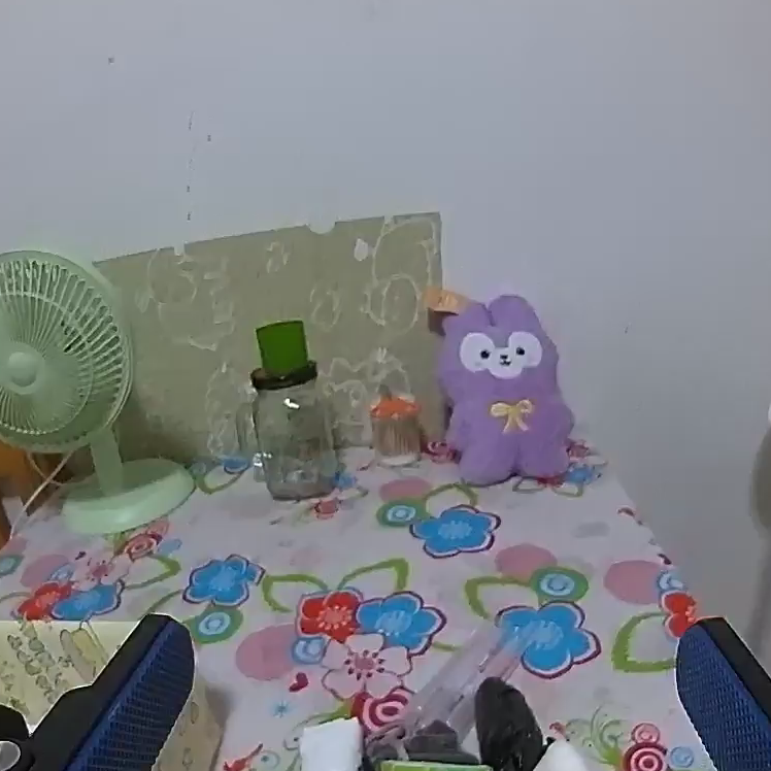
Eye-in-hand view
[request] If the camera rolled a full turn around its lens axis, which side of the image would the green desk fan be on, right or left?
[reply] left
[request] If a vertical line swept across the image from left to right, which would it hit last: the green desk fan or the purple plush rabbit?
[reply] the purple plush rabbit
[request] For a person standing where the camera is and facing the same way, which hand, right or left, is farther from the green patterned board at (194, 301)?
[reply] right
